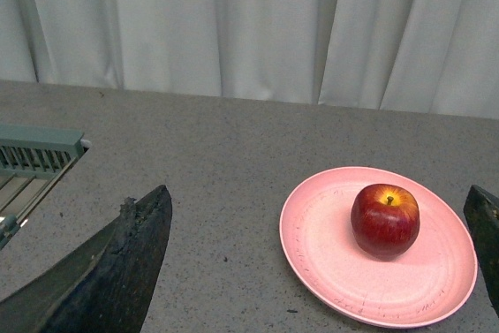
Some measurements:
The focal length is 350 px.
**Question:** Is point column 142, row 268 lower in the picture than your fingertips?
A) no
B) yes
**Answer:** B) yes

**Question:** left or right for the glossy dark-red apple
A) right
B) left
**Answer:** A) right

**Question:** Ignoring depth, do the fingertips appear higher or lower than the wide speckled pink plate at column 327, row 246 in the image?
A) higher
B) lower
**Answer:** A) higher

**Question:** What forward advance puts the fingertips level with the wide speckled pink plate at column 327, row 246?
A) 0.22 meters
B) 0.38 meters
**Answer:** A) 0.22 meters

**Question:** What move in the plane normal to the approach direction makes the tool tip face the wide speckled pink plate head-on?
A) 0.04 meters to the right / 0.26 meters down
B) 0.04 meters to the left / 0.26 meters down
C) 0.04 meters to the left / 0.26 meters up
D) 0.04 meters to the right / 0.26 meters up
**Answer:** A) 0.04 meters to the right / 0.26 meters down

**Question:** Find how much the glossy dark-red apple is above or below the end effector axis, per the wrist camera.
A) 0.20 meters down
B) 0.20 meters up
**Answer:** A) 0.20 meters down

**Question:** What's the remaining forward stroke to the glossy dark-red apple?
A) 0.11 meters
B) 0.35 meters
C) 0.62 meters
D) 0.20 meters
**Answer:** D) 0.20 meters

